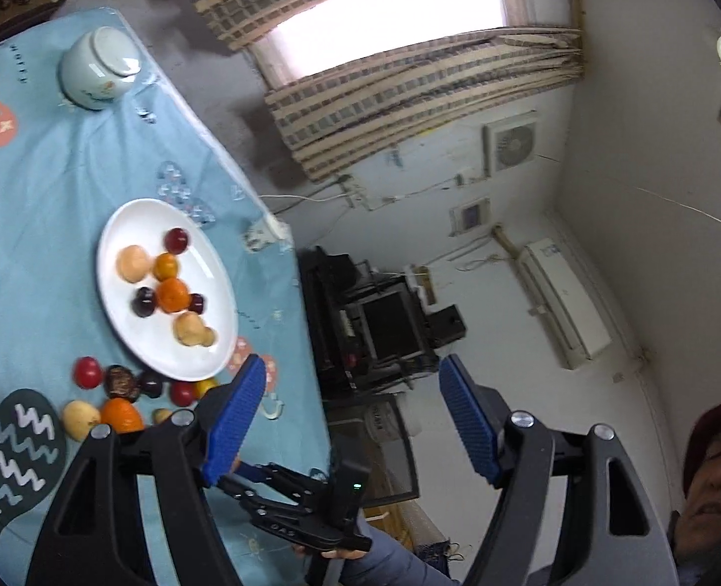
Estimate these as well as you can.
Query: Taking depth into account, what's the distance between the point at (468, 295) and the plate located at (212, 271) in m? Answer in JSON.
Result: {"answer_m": 1.74}
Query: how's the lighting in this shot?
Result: the window at the top is blown out and very bright, while the rest of the room is more dimly lit.
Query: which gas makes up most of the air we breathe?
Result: nitrogen
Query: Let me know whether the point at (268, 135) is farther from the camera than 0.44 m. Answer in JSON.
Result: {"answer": true}
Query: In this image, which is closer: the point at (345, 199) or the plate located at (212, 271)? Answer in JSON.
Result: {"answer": "plate located at (212, 271)"}
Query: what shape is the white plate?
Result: oval
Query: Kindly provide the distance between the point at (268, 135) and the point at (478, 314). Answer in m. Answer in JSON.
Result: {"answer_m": 1.56}
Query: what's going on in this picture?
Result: a gripper is held over a table with a blue tablecloth, where fruit sits on and around a white plate, and a person and a cluttered room are in the background.
